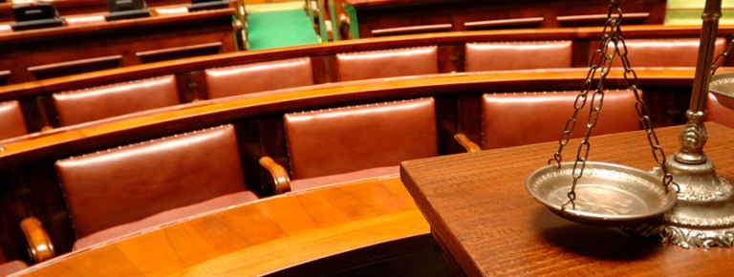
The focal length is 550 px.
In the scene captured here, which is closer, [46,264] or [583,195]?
[583,195]

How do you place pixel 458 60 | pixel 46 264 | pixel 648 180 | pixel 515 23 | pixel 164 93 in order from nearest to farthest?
pixel 648 180, pixel 46 264, pixel 164 93, pixel 458 60, pixel 515 23

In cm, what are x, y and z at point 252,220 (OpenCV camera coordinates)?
(-25, 18, 119)

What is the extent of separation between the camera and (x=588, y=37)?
259 cm

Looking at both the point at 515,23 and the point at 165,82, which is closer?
the point at 165,82

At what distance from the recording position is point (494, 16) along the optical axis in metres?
3.67

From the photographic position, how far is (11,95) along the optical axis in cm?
218

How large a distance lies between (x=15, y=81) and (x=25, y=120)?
1277 mm

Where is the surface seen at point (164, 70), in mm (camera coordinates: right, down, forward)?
(-887, -300, 2430)

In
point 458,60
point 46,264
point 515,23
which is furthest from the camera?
point 515,23

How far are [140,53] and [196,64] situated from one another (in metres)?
1.24

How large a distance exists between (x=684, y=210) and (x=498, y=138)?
110 centimetres

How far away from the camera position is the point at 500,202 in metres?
0.74

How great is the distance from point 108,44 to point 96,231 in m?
2.31

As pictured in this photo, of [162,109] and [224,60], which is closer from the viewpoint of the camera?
[162,109]

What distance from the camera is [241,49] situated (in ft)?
13.7

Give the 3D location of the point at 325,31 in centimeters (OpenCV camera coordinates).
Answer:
(-38, -98, 507)

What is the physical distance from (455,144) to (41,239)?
1.26 meters

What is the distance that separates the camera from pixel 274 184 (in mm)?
1595

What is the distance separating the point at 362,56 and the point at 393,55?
0.14 metres

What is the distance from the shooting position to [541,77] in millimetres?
1822

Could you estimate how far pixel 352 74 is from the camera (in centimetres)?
247

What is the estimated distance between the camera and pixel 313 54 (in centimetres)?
259
